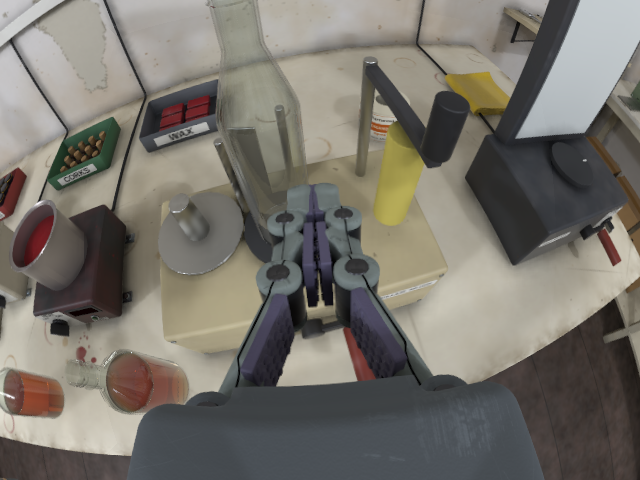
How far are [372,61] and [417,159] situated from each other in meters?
0.11

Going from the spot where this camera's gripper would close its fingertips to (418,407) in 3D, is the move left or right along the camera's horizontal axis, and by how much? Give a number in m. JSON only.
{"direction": "right", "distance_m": 0.019}

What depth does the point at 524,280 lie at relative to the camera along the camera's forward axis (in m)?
0.43

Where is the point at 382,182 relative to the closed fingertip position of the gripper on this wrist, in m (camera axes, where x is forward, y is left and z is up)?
(0.120, -0.058, 0.042)

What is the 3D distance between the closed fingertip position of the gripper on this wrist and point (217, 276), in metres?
0.23

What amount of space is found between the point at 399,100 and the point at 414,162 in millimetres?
52

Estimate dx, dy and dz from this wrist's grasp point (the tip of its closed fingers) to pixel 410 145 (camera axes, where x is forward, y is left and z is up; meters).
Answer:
(0.069, -0.070, 0.061)

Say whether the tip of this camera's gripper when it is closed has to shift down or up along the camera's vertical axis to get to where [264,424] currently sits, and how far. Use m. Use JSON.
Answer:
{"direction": "down", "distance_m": 0.040}

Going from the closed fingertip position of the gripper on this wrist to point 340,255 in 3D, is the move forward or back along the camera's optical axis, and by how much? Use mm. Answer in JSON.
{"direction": "back", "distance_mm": 35}

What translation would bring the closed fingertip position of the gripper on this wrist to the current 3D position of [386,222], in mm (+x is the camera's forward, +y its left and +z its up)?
(162, -70, 9)

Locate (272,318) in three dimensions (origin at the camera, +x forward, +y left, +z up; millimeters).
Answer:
(81, 13, -22)

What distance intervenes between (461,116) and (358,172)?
0.24 m

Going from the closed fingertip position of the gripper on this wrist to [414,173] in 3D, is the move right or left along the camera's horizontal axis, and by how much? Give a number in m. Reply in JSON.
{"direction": "right", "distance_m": 0.079}

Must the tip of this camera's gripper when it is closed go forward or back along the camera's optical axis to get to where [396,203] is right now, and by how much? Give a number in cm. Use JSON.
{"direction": "forward", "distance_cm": 13.0}

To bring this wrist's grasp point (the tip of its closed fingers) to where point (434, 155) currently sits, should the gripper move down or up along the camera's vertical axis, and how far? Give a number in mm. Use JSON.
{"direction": "up", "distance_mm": 45}

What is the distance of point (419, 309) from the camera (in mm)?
421

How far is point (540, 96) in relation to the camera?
1.046ft

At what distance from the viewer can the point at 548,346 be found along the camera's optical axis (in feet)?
3.81

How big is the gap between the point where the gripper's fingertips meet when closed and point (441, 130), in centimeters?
9.4

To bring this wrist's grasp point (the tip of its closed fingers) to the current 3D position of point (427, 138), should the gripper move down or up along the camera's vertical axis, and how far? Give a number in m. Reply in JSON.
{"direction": "up", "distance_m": 0.054}
